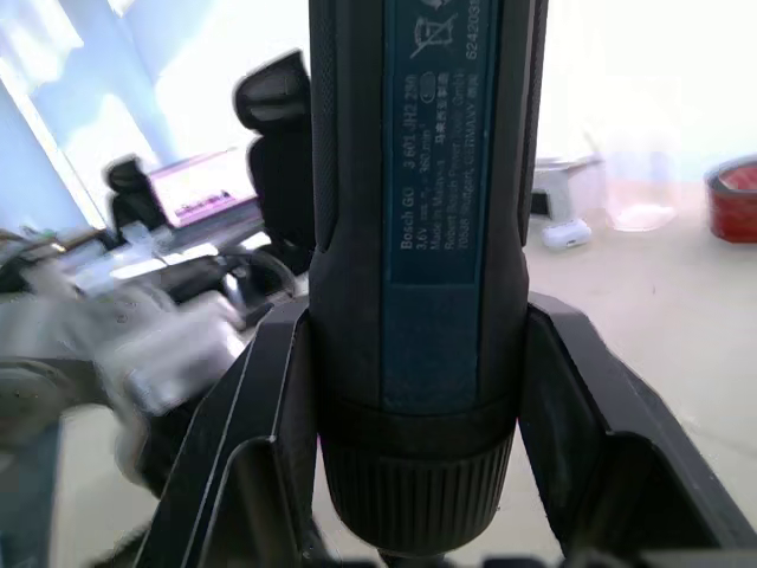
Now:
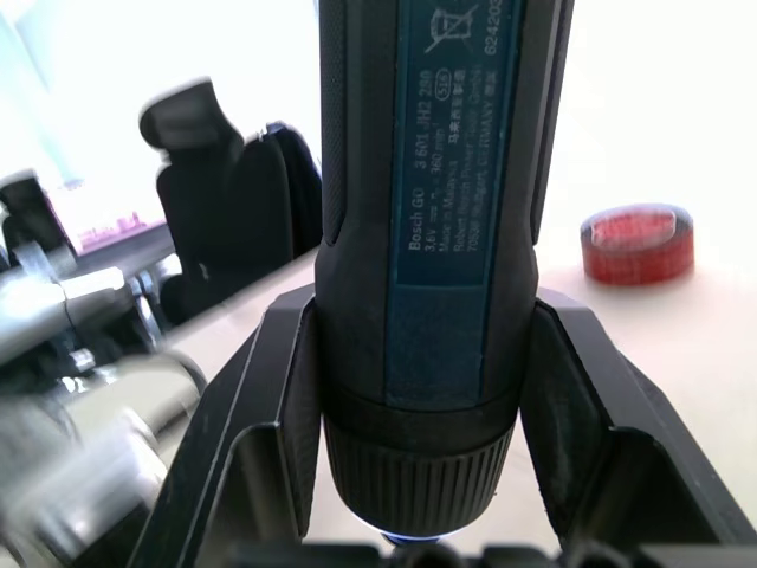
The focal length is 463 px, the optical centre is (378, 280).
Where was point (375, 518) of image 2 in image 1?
on the gripper
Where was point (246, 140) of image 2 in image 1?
hidden
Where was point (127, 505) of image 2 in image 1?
hidden
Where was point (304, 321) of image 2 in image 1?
on the gripper
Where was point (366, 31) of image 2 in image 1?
on the gripper
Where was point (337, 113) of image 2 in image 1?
on the gripper
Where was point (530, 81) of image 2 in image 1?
on the gripper
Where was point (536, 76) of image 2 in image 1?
on the gripper
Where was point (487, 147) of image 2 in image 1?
on the gripper
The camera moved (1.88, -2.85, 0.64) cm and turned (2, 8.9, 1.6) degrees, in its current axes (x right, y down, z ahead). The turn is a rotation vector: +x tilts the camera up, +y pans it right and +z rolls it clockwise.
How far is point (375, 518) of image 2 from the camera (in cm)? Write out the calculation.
Match in image 1: it moves with the camera, so can't triangulate
Depth by eye ≈ 9.1 cm
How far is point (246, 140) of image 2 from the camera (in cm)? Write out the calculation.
Match in image 1: hidden, so can't triangulate
Depth by eye ≈ 100.0 cm
